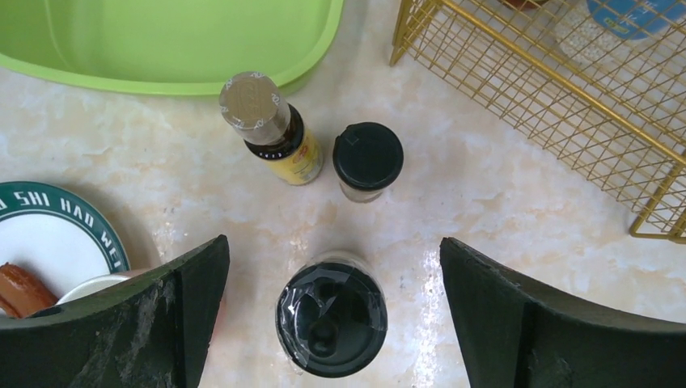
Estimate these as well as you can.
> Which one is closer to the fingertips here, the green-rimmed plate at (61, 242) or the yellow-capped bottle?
The yellow-capped bottle.
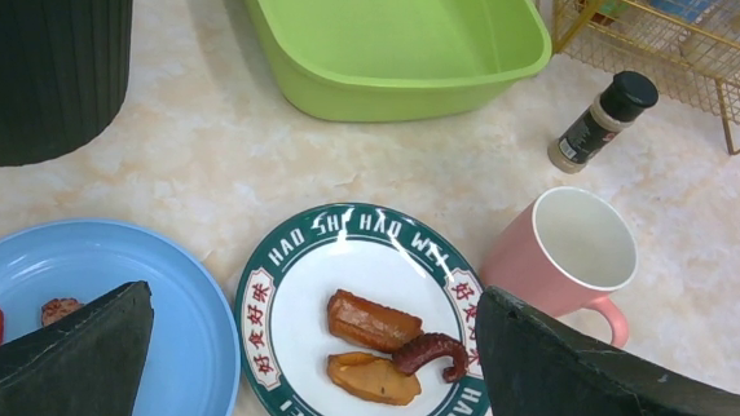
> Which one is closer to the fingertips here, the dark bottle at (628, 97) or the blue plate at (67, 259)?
The blue plate.
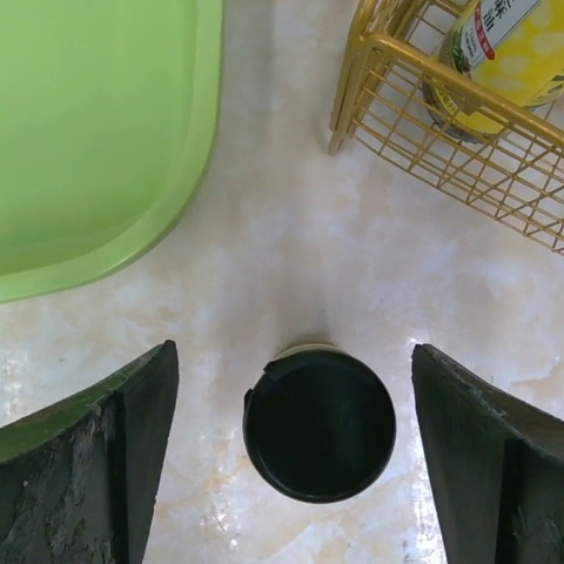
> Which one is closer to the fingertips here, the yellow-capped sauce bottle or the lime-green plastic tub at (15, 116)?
The yellow-capped sauce bottle.
